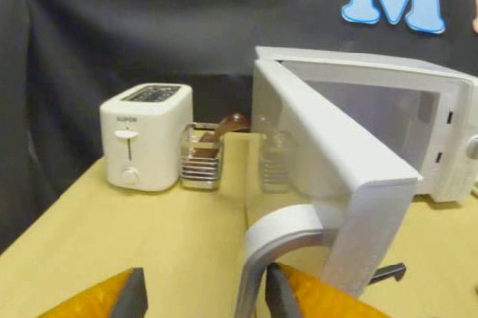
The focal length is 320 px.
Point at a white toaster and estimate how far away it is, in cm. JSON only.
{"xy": [145, 114], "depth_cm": 52.7}
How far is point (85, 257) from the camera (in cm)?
39.5
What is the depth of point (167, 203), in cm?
55.4
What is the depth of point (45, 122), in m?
0.941
